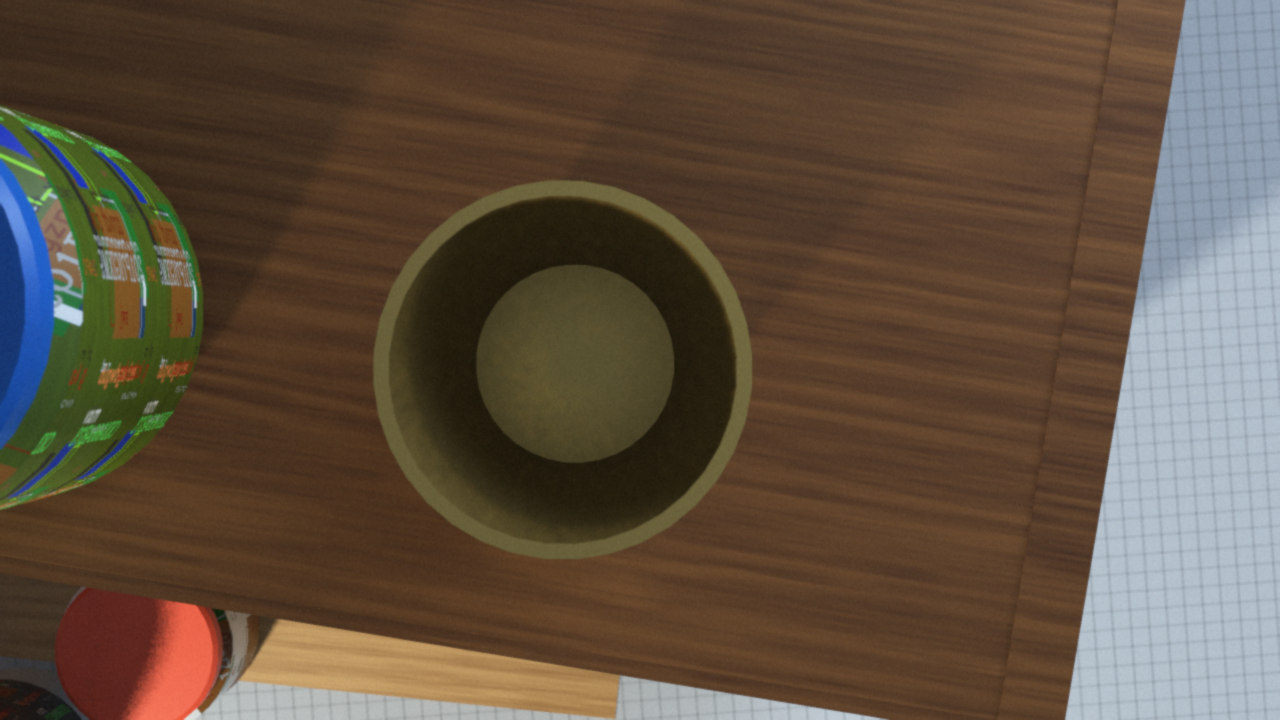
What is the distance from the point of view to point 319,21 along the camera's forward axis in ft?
1.933

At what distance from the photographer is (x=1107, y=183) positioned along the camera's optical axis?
1.932 ft

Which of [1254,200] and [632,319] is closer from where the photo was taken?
[632,319]

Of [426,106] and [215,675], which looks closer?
[426,106]

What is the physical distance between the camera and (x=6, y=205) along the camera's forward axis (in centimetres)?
43.8

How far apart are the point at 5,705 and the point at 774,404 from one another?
22.29 inches

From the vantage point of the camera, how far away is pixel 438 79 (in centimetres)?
58.9

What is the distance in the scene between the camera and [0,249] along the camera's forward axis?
1.436ft

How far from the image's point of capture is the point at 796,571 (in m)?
0.591

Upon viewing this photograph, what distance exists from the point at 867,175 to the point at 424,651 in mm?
608

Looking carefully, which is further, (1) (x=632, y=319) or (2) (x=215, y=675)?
(2) (x=215, y=675)

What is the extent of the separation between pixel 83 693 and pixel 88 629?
26 mm

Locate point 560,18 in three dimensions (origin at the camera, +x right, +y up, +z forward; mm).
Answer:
(-18, 79, 589)

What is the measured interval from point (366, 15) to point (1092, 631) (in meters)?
0.655

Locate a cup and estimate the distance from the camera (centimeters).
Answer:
[562, 369], 58.6 centimeters

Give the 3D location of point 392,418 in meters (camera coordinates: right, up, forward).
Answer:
(-0.048, -0.011, 0.495)

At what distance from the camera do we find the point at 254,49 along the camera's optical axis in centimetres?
58.9

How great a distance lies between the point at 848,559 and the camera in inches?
23.25
